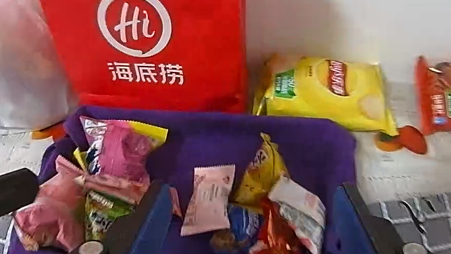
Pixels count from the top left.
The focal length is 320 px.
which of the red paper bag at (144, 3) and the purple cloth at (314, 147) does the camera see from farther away the purple cloth
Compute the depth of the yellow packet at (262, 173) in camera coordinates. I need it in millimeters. approx. 304 millimeters
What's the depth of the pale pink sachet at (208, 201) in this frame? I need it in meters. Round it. approx. 0.30 meters
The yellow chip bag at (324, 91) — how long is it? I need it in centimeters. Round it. approx. 17 centimeters
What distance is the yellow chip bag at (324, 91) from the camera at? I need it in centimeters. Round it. approx. 40 centimeters
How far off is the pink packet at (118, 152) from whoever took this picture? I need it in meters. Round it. approx. 0.30 meters
